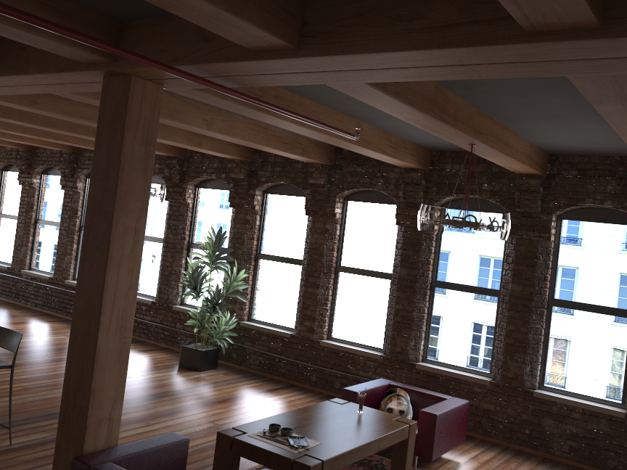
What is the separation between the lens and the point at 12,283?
13265 millimetres

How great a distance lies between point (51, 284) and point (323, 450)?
362 inches

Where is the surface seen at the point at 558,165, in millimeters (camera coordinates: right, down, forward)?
(2785, -788, 7240)

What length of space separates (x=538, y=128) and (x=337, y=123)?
1.90 m

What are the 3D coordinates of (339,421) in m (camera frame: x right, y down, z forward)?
(0.23, 1.65, 5.72)

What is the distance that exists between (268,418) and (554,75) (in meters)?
3.77

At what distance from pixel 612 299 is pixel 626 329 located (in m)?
0.35

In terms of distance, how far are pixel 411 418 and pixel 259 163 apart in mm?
4682

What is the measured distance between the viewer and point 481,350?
309 inches

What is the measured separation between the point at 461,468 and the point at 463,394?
1356 mm

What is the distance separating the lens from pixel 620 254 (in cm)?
705

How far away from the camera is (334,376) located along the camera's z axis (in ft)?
28.9

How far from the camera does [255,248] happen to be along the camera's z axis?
9897mm

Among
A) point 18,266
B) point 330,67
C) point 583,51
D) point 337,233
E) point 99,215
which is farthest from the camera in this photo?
point 18,266

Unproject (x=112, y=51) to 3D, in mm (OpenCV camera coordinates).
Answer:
(-1068, -972, 3397)

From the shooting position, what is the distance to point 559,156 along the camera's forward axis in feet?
23.8

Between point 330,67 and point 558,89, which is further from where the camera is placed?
point 558,89

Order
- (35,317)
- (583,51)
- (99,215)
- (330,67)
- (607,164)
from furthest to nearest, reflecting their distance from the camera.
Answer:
(35,317), (607,164), (99,215), (330,67), (583,51)

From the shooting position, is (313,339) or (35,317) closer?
(313,339)

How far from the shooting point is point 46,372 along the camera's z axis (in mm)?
8282

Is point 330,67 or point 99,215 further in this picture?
point 99,215

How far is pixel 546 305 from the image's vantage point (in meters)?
7.36

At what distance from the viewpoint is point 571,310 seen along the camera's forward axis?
7.28m
